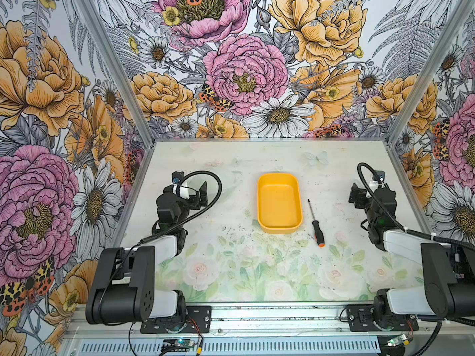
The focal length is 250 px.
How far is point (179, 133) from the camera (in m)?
1.258
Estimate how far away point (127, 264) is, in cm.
49.9
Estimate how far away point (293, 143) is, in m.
1.249
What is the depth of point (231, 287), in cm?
81.6
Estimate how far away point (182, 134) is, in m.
1.260
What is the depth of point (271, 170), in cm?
112.2
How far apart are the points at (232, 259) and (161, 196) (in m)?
0.338
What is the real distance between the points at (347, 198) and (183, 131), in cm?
82.3
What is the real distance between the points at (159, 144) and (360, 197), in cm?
93.3
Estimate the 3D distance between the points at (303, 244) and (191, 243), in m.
0.401
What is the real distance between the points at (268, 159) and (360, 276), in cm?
58.4
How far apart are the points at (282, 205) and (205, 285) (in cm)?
39.4
